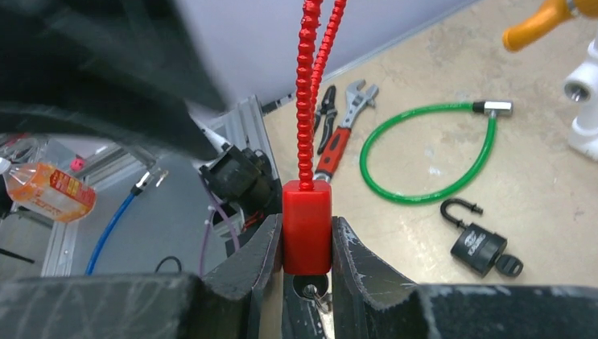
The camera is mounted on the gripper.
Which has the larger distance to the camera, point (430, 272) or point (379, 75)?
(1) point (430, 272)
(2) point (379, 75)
2
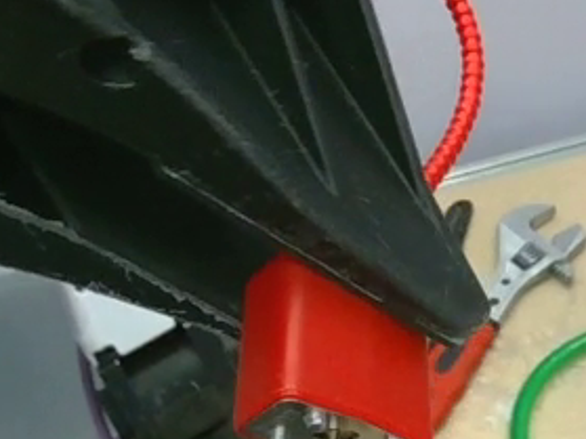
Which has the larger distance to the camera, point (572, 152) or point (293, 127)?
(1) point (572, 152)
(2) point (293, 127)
1
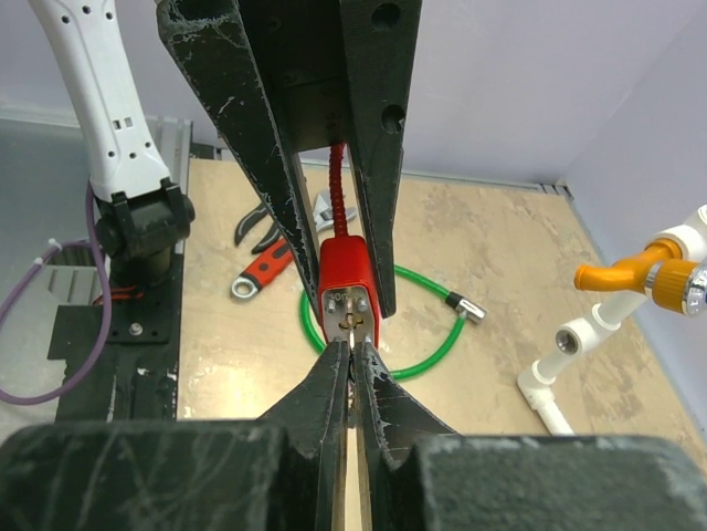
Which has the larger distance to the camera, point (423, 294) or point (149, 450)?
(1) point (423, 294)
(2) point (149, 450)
1
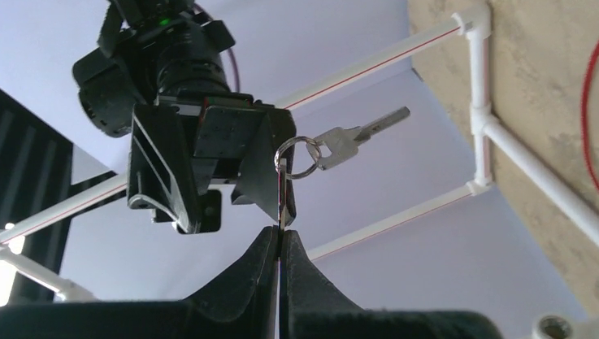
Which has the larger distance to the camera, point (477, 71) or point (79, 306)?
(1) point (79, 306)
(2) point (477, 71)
2
